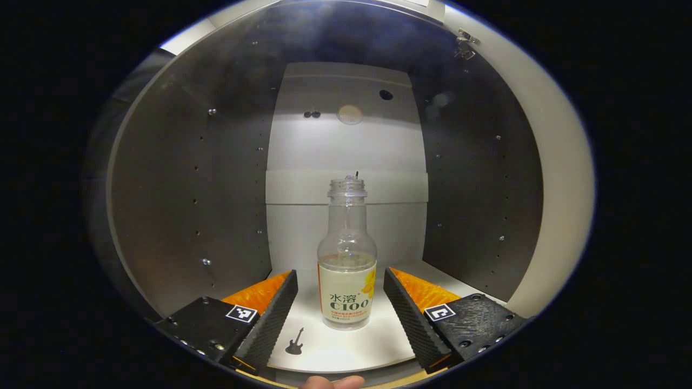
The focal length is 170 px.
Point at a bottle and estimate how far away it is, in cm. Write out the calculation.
Position in the image: (347, 250)
Endpoints: (317, 250), (376, 250)
Apparent span = 376 - 317 = 59 px
True span ≈ 5.6 cm
Depth = focal length * true span / apparent span = 170 * 5.6 / 59 = 16.1 cm
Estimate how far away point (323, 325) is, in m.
0.145
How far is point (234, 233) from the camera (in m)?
0.180
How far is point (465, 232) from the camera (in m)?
0.226
